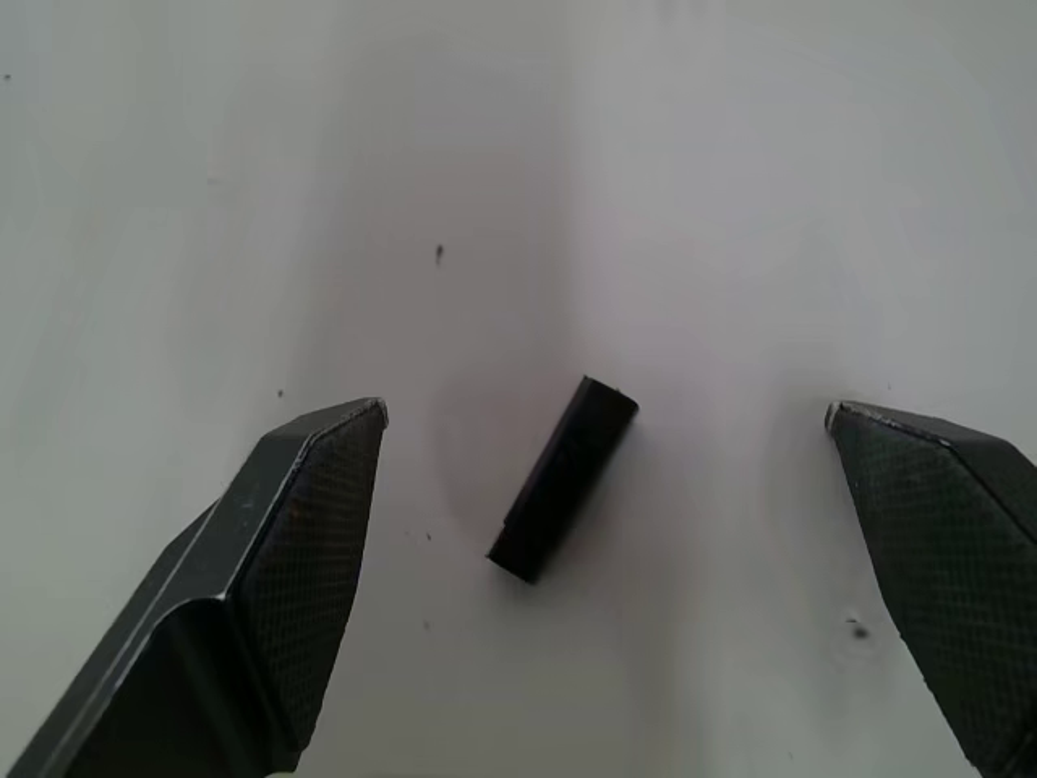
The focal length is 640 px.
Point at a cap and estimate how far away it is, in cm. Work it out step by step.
Location: (563, 480)
Edges: (510, 573), (612, 389)
Span in the image = sqrt((612 - 510)^2 + (573 - 389)^2) = 210 px
Physical span: about 3.5 cm
Depth = focal length * physical span / span in the image = 640 * 3.5 / 210 = 10.7 cm
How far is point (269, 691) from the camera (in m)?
0.063
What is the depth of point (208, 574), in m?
0.059
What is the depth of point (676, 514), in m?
0.106
